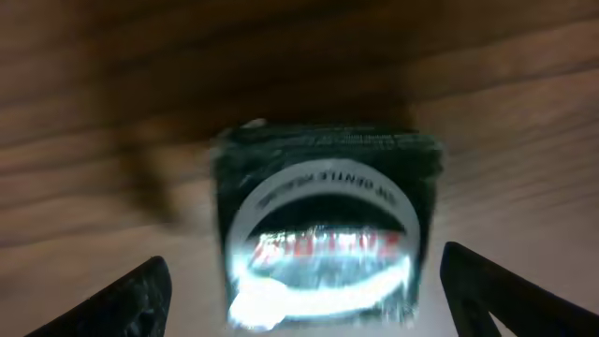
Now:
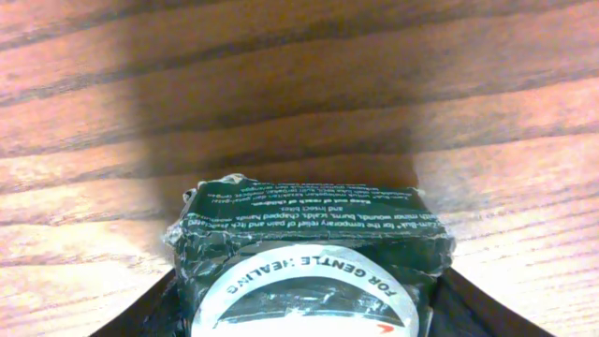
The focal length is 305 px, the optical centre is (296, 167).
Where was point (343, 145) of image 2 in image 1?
[340, 105]
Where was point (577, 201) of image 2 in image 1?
[542, 142]
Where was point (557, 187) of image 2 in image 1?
[523, 130]
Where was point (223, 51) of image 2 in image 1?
[238, 34]
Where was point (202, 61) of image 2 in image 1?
[222, 42]
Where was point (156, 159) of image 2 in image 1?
[187, 128]
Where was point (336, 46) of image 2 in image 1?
[328, 23]
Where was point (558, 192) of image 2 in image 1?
[524, 134]
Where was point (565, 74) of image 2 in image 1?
[514, 32]
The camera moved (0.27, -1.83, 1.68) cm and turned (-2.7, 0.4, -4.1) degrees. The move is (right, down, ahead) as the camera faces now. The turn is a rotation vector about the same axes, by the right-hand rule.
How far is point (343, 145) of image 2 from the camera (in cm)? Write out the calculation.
Same point in image 1: (340, 105)
Lens distortion: small
Without the rotation = (340, 105) rotated by (2.7, -0.4, 4.1) degrees = (343, 93)
Disparity in y = 93 - 145 = -52 px
Pixels from centre = 93 - 167 = -74 px
Depth = (focal length · move down - pixels from centre · move ahead) / disparity = (305 · (-1.83) - (-74) · 1.68) / (-52) = (-558.15 - (-124.32)) / (-52) = -433.83 / (-52) = 8.3 cm
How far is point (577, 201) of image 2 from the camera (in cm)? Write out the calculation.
Same point in image 1: (542, 142)
Lens distortion: small
Without the rotation = (542, 142) rotated by (2.7, -0.4, 4.1) degrees = (541, 145)
Disparity in y = 145 - 201 = -56 px
Pixels from centre = 145 - 167 = -22 px
Depth = (focal length · move down - pixels from centre · move ahead) / disparity = (305 · (-1.83) - (-22) · 1.68) / (-56) = (-558.15 - (-36.96)) / (-56) = -521.19 / (-56) = 9.3 cm
